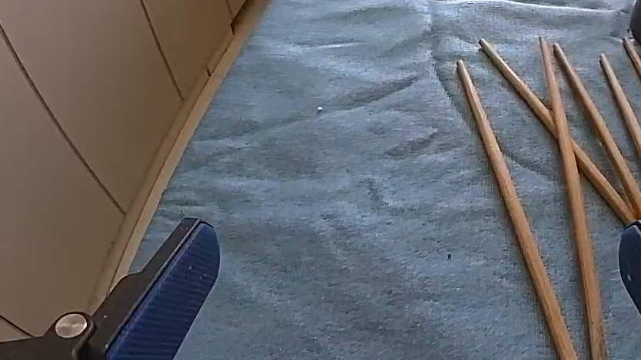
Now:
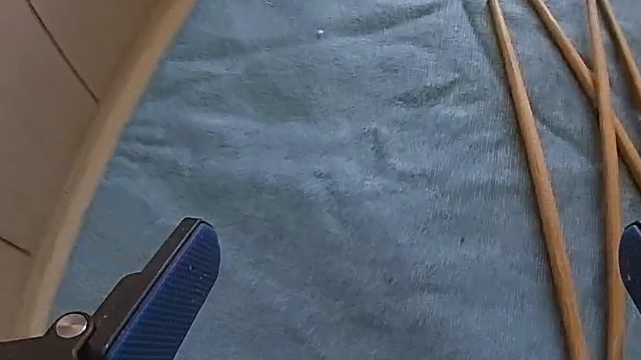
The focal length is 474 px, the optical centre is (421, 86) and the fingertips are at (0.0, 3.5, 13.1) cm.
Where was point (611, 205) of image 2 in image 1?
[577, 217]
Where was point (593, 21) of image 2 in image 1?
[550, 71]
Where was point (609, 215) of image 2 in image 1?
[576, 225]
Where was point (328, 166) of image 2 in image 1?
[333, 209]
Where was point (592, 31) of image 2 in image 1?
[550, 80]
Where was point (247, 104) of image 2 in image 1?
[264, 169]
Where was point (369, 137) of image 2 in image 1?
[365, 184]
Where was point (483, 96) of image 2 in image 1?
[459, 143]
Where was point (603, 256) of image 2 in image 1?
[576, 258]
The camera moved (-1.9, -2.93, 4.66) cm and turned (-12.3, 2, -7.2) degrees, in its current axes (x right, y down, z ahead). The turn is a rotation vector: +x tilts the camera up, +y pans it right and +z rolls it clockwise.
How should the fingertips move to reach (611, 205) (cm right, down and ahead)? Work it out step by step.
In image 1: (577, 217)
Lens distortion: large, but it has little effect on this depth
Without the rotation = (577, 217) rotated by (12.3, -2, 7.2) degrees = (543, 128)
Shift in y = 128 - 205 = -77 px
Pixels from centre = 128 - 86 = 42 px
Depth = (focal length * move down - pixels from centre * move ahead) / shift = (474 * (-2.93) - 42 * 4.66) / (-77) = (-1388.82 - 195.72) / (-77) = -1584.54 / (-77) = 20.6 cm
Right of the camera ~ 9.0 cm
Down from the camera ~ 5.6 cm
Offset = (right, down, depth) - fingertips = (9.0, 5.6, 20.6) - (0.0, 3.5, 13.1) = (9.0, 2.1, 7.5) cm
Would the fingertips close on that exact spot? no
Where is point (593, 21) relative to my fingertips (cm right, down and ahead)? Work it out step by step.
In image 1: (550, 71)
Lens distortion: too large to triangulate
Depth by eye ~ 26.4 cm
Right of the camera ~ 10.1 cm
Down from the camera ~ -3.8 cm
Offset = (right, down, depth) - fingertips = (10.1, -3.8, 26.4) - (0.0, 3.5, 13.1) = (10.1, -7.3, 13.3) cm
Would the fingertips close on that exact spot? no
